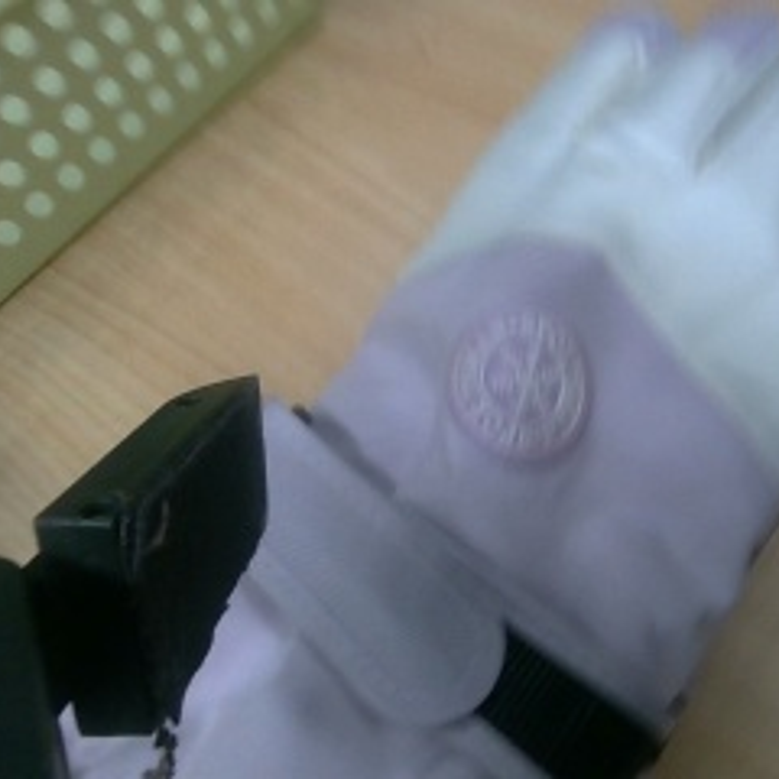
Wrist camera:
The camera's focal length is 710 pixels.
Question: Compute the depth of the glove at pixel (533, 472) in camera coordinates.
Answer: Around 13.2 cm

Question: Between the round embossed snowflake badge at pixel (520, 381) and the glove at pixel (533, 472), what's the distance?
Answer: Around 1.7 cm

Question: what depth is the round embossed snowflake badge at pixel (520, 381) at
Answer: Around 13.4 cm

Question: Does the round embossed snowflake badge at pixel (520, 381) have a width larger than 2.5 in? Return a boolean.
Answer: False

